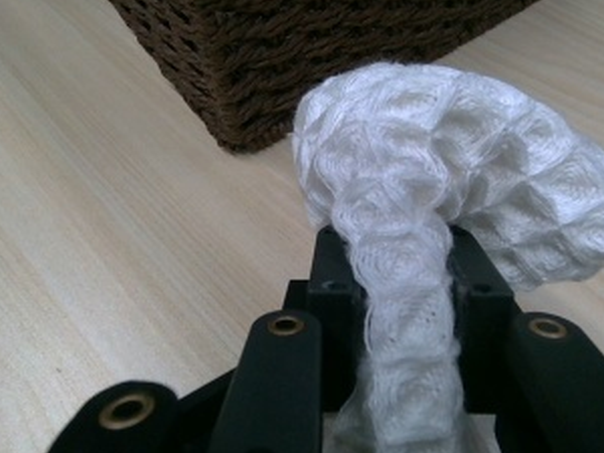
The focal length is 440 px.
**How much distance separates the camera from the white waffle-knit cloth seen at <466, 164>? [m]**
0.09

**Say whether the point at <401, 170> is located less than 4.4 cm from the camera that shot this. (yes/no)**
no

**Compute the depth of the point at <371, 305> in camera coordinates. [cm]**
8

